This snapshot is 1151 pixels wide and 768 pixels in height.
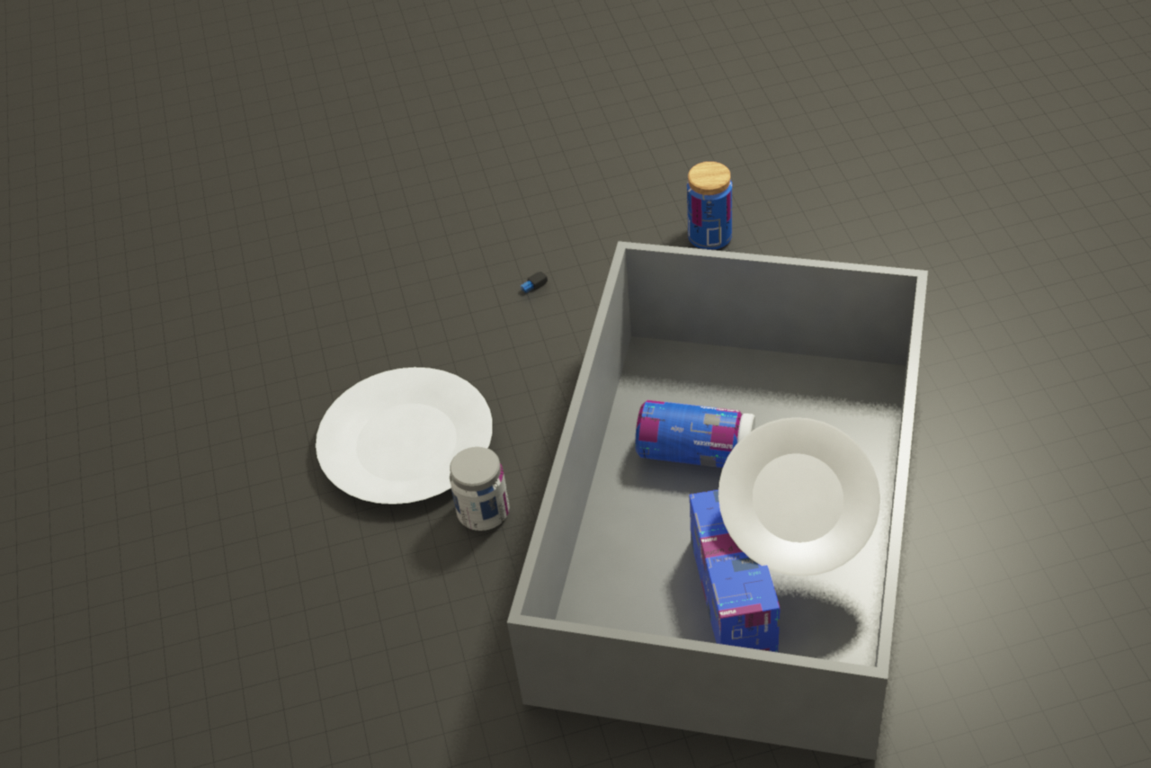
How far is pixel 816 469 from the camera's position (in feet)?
5.861

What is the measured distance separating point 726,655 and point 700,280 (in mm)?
603

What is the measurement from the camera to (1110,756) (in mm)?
1659

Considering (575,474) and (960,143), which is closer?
(575,474)

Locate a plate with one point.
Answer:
(401,433)

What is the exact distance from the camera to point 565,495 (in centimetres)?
180.0

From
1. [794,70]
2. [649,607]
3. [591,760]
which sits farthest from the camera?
[794,70]

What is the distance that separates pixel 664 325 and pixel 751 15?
0.777m

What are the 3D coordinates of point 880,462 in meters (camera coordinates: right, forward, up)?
(0.389, 1.947, -0.100)

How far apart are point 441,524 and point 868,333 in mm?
614

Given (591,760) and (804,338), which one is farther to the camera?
(804,338)

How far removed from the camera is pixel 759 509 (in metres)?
1.774

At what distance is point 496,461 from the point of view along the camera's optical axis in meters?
1.877

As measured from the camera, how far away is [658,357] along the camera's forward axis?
209.8 cm

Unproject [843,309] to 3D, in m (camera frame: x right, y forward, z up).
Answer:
(0.350, 2.002, 0.097)

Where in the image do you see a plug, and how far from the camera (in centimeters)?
[534, 281], 220.0 centimeters

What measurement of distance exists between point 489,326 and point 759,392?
1.307ft

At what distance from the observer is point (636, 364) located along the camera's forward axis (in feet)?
6.864

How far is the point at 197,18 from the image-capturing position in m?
2.738
